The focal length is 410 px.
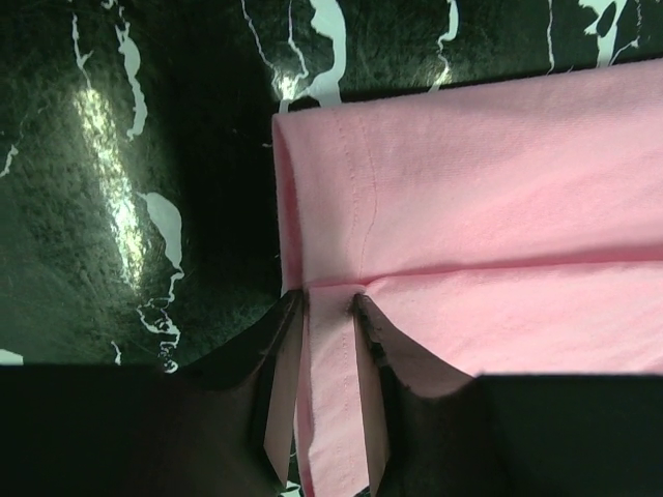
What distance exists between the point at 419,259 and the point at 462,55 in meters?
0.070

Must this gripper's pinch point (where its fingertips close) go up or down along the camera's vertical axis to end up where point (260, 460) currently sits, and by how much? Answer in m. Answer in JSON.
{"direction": "down", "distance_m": 0.017}

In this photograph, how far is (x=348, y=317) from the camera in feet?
0.500

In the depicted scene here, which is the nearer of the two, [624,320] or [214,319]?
[214,319]

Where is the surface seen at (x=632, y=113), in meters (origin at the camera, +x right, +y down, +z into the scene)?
(0.105, -0.049, 0.140)

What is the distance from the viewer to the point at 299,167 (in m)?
0.113

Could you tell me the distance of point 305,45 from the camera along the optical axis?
110mm

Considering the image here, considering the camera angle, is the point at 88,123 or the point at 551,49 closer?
the point at 88,123

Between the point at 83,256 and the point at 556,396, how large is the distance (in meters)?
0.129

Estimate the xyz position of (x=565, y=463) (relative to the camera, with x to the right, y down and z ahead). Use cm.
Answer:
(1.7, 1.5, 2.9)

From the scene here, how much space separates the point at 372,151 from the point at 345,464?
0.160 metres

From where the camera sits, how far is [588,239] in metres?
0.179

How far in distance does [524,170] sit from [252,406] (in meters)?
0.119

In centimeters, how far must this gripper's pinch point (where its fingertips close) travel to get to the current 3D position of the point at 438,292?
4.6

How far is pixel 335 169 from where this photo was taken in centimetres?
11.5

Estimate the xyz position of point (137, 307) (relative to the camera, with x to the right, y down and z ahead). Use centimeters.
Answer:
(-6.6, 1.8, 13.5)

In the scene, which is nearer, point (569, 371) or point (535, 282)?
point (535, 282)

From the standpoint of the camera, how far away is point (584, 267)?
185 mm

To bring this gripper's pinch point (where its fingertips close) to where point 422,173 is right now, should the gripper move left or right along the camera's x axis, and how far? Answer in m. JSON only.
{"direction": "right", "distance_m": 0.029}

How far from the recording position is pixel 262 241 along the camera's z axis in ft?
0.448

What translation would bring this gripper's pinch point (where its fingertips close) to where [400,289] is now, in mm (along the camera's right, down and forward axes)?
(28, -5, 5)

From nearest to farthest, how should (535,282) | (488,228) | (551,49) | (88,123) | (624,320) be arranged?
(88,123)
(551,49)
(488,228)
(535,282)
(624,320)

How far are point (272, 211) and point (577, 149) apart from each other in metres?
0.107

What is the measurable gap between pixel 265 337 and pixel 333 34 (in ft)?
0.274

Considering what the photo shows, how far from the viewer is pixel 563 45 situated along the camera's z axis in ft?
0.436

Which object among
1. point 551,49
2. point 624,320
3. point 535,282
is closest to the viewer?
point 551,49

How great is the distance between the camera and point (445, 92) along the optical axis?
125 millimetres
